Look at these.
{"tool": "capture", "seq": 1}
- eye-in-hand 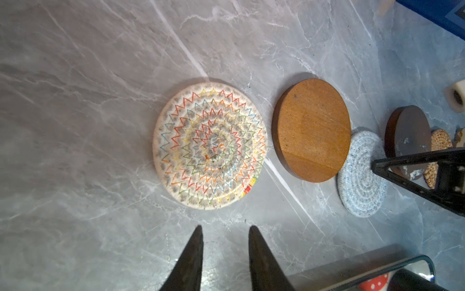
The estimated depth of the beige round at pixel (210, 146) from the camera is 0.144 m.
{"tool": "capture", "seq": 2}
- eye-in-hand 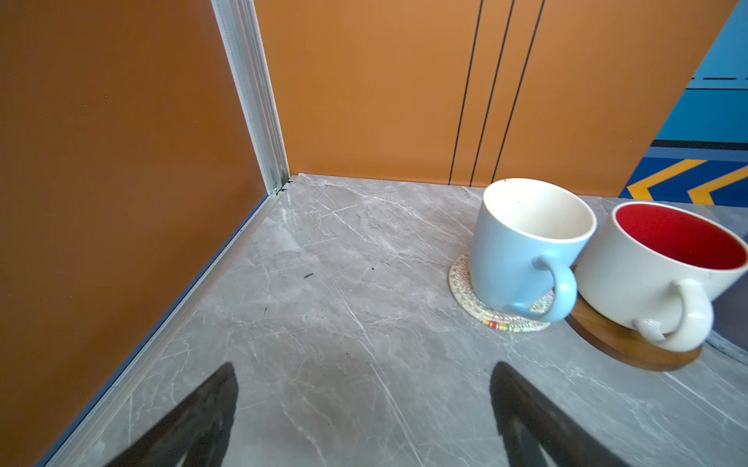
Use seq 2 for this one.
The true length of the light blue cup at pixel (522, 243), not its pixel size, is 0.116 m.
